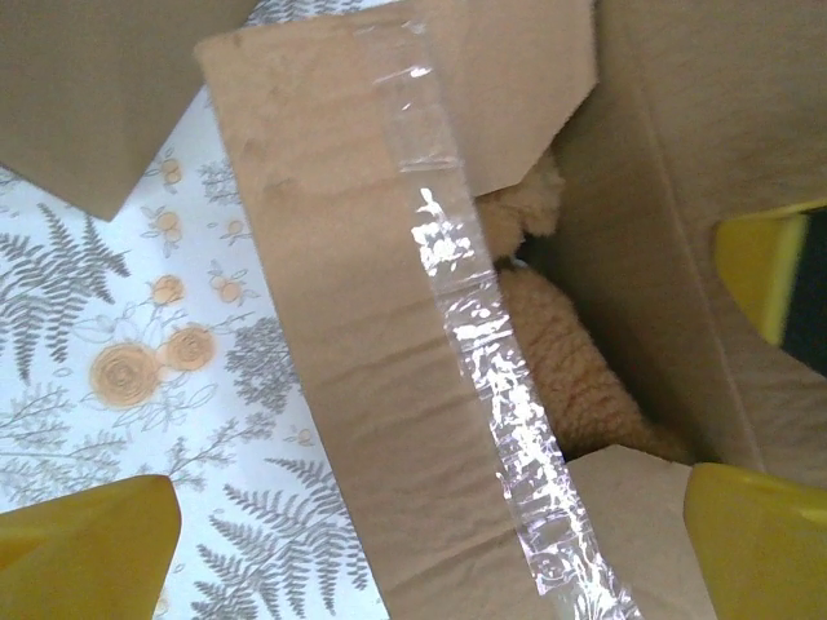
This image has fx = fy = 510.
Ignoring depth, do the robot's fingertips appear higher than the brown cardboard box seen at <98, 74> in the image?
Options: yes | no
no
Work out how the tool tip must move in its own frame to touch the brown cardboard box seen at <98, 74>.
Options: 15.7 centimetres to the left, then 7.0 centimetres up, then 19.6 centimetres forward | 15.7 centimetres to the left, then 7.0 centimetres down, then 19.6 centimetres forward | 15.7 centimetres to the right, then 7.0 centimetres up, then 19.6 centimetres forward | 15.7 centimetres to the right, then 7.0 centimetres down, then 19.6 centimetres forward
15.7 centimetres to the left, then 7.0 centimetres up, then 19.6 centimetres forward
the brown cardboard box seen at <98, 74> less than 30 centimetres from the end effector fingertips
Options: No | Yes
Yes
